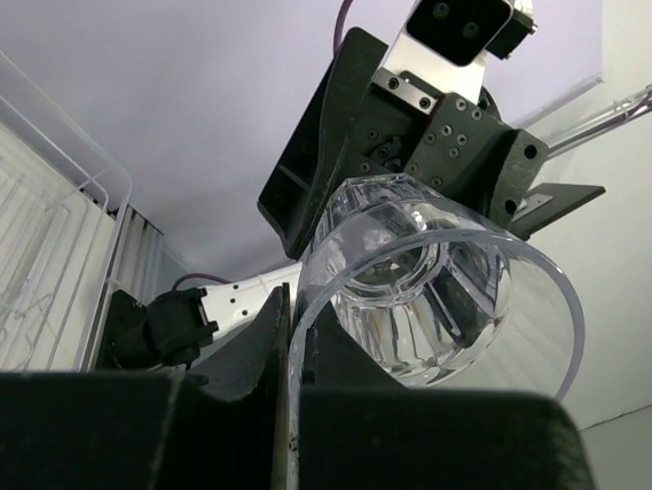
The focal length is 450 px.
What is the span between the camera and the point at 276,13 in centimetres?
61.2

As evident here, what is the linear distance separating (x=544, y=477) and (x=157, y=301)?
22.82 inches

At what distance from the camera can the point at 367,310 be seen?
0.17 metres

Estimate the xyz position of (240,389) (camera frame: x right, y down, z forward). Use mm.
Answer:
(-13, 22, 67)

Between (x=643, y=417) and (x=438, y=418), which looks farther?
(x=643, y=417)

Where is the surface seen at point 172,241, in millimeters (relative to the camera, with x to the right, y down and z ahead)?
(-292, -7, 851)

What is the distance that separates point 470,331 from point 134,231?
0.72m

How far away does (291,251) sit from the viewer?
0.19 m

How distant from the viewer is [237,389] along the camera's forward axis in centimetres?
6.7

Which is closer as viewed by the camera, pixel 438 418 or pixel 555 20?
pixel 438 418

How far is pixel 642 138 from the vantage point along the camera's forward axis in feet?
3.28

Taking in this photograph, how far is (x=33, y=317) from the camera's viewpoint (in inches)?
20.27

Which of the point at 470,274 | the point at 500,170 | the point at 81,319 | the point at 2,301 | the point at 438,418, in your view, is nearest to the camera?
the point at 438,418

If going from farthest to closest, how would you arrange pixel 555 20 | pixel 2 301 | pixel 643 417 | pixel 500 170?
pixel 643 417 > pixel 555 20 > pixel 2 301 > pixel 500 170

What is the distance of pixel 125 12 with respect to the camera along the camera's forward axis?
574 mm

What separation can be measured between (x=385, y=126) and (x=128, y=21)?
520 mm

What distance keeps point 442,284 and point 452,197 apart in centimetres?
7.4

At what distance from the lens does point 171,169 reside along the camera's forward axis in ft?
2.45

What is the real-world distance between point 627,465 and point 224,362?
2.52 m

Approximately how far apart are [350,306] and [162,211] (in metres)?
0.70

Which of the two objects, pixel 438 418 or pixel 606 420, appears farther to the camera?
pixel 606 420

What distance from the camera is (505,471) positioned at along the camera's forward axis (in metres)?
0.03

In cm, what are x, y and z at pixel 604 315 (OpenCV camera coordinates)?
(93.1, 23.3, 149.5)
